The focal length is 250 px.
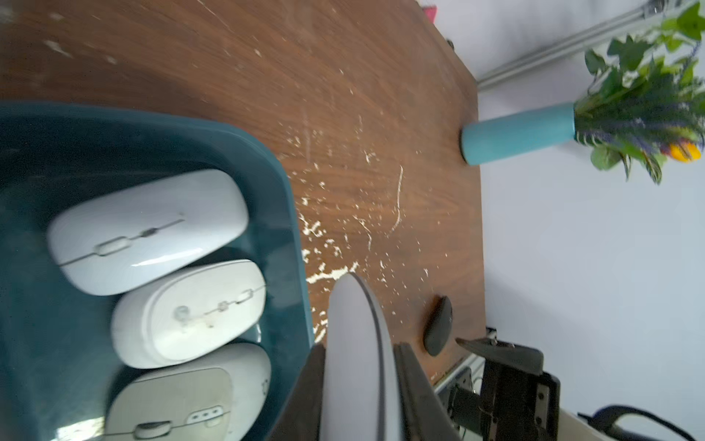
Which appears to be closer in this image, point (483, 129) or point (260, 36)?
point (260, 36)

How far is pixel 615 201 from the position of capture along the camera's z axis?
55.6 cm

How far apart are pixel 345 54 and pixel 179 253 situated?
301 millimetres

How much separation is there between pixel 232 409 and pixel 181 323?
68 millimetres

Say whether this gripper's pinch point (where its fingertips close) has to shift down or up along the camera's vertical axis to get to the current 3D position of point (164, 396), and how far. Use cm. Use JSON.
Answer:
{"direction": "down", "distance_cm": 5.6}

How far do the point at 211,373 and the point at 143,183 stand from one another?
0.13m

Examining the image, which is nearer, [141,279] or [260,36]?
[141,279]

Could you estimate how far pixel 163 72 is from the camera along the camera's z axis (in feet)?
0.62

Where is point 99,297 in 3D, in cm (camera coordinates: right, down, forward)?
(-16.1, 4.7, 15.6)

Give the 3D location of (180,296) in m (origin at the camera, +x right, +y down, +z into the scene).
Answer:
(-0.114, 0.048, 0.162)

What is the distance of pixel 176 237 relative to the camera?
165 mm

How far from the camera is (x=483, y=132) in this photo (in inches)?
22.52

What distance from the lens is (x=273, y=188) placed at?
193 millimetres

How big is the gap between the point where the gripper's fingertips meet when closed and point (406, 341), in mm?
349

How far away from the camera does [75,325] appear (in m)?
0.15

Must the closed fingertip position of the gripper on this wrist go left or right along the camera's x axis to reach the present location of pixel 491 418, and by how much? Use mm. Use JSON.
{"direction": "right", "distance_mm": 141}

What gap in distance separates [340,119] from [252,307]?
0.758ft

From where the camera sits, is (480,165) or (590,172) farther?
(480,165)

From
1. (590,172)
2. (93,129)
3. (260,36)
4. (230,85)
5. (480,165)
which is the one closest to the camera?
(93,129)

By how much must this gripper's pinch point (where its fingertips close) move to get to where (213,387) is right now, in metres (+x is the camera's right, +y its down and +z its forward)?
(-0.097, 0.058, 0.074)

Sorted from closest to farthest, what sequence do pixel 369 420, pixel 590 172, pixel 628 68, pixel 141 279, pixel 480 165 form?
pixel 369 420, pixel 141 279, pixel 628 68, pixel 590 172, pixel 480 165

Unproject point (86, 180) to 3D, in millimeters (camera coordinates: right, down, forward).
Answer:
(-167, -21, 153)

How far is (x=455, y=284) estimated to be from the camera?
21.76 inches

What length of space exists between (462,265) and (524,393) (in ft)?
1.19

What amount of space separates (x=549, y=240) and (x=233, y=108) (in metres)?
0.75

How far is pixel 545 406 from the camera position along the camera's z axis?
0.23 m

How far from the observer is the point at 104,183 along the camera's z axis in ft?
0.52
